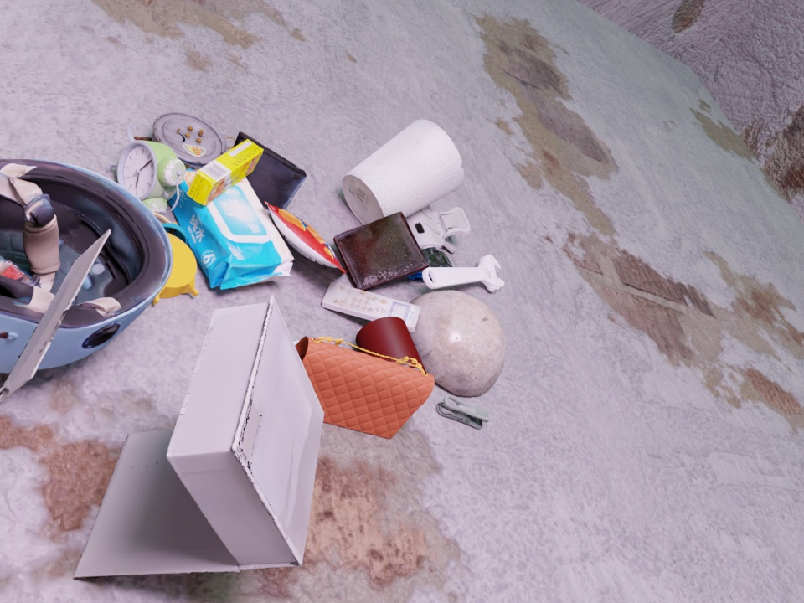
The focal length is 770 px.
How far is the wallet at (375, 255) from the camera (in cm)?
116.8
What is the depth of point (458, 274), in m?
1.25
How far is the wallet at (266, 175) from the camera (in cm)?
113.1
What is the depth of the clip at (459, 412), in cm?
107.7
